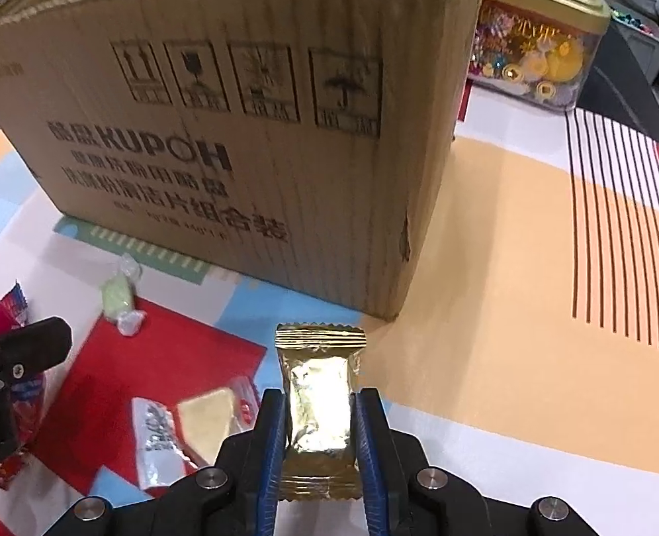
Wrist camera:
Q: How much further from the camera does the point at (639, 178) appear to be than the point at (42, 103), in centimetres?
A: Roughly 11.3 centimetres
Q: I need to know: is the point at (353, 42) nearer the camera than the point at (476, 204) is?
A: Yep
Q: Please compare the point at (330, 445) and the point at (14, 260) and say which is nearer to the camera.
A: The point at (330, 445)
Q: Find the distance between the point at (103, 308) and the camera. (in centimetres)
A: Roughly 19.9 centimetres
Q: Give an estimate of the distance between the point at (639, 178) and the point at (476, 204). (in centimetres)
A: Roughly 16.1 centimetres
